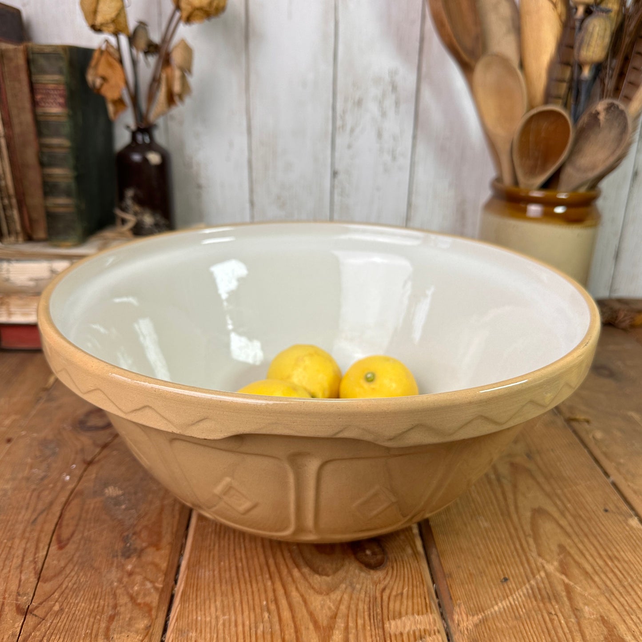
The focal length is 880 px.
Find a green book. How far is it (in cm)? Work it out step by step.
Pixel: (72, 144)
Endpoints: (58, 46), (83, 239)
Apparent size = √((83 - 58)² + (239 - 46)²) = 195 px
True size ≈ 18.7 cm
Depth = focal length × true size / apparent size = 880 × 18.7 / 195 = 84.4 cm
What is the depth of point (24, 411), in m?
0.763
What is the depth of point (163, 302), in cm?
70.4
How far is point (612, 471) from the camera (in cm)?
70.0
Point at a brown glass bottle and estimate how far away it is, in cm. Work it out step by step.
Pixel: (145, 182)
Endpoints: (138, 128), (152, 232)
Apparent size = √((152 - 138)² + (232 - 128)²) = 105 px
True size ≈ 10.4 cm
Depth = focal length × true size / apparent size = 880 × 10.4 / 105 = 87.2 cm
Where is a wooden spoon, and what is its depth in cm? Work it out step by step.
Pixel: (499, 106)
Endpoints: (494, 53), (508, 184)
Apparent size = √((508 - 494)² + (184 - 53)²) = 132 px
True size ≈ 12.3 cm
Depth = focal length × true size / apparent size = 880 × 12.3 / 132 = 82.0 cm
